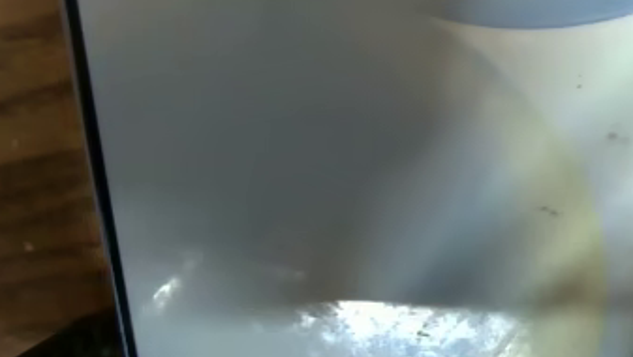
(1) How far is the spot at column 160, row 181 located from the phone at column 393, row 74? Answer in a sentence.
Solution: The distance separating the spot at column 160, row 181 and the phone at column 393, row 74 is roughly 3.1 centimeters.
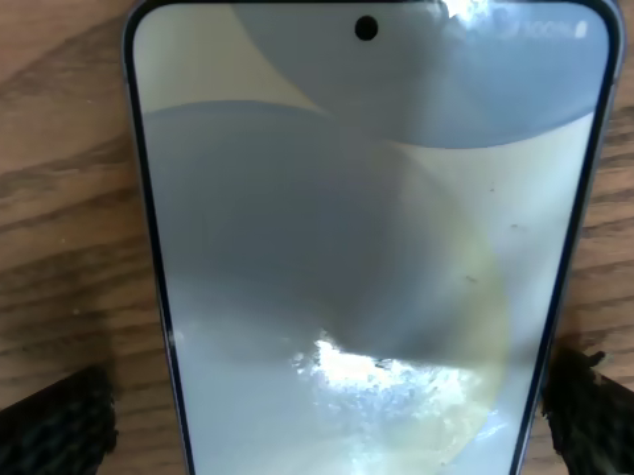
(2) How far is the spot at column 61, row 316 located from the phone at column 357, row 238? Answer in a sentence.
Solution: The distance separating the spot at column 61, row 316 and the phone at column 357, row 238 is roughly 6.8 centimeters.
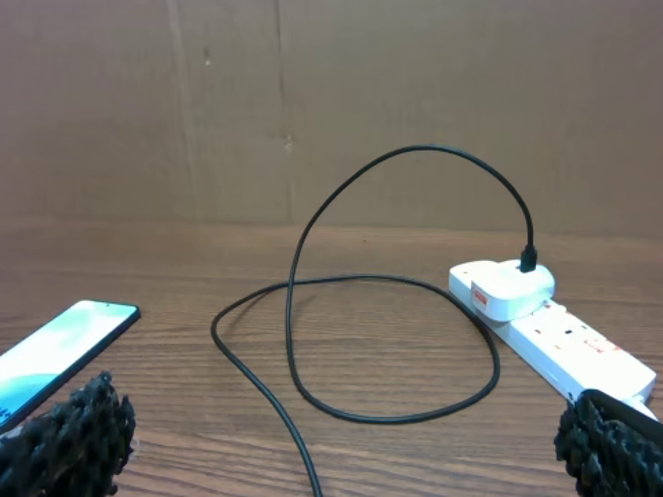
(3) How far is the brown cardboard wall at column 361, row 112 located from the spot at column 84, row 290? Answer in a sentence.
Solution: The distance separating the brown cardboard wall at column 361, row 112 and the spot at column 84, row 290 is roughly 39.1 centimeters.
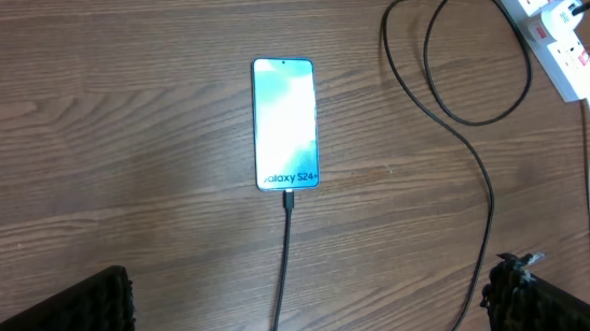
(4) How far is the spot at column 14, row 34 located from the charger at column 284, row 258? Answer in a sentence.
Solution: The distance separating the spot at column 14, row 34 and the charger at column 284, row 258 is roughly 37.9 centimeters.
